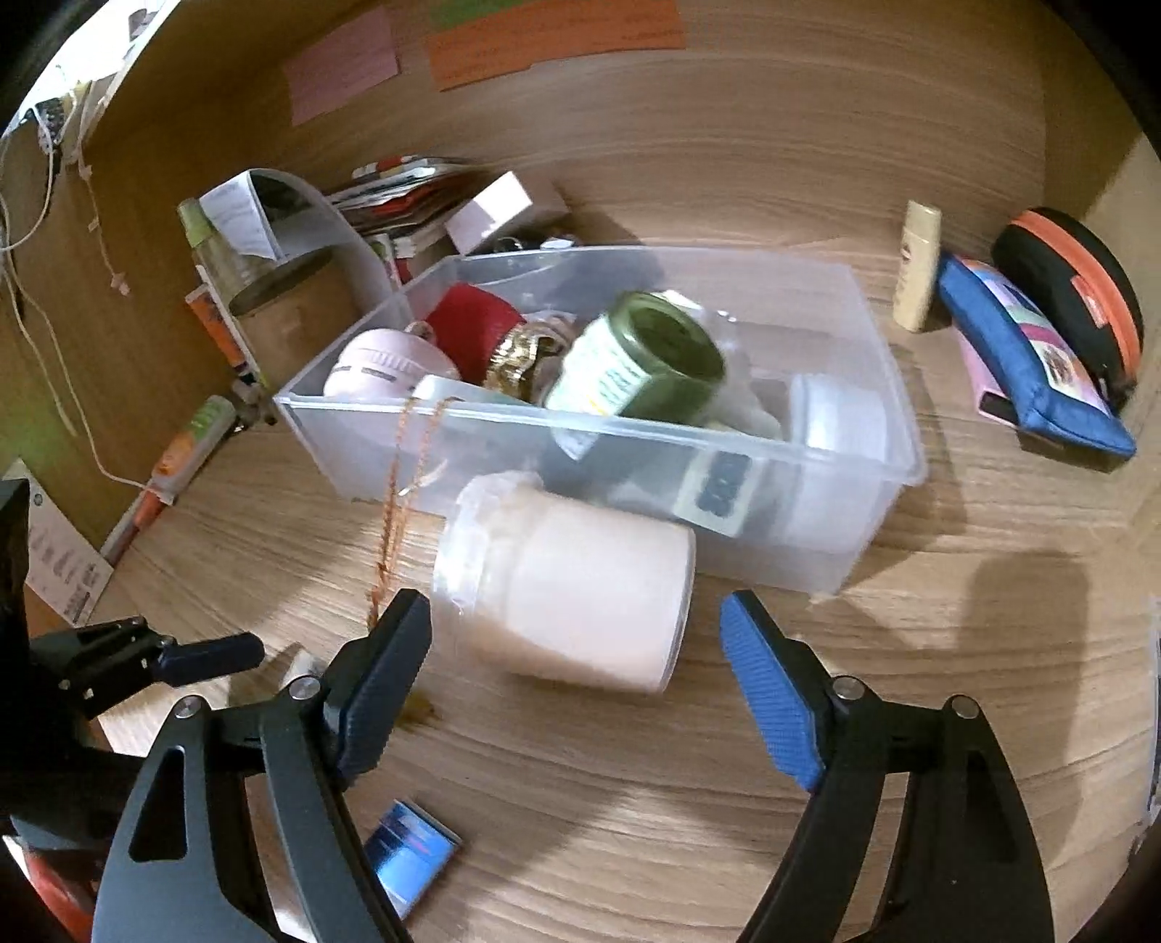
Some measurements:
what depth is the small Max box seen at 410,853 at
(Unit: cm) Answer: 10.0
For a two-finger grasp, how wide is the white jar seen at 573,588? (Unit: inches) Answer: 2.8
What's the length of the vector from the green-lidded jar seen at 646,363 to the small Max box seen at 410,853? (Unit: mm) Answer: 168
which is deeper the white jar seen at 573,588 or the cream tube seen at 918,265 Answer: cream tube
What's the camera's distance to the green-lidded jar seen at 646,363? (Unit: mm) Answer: 116
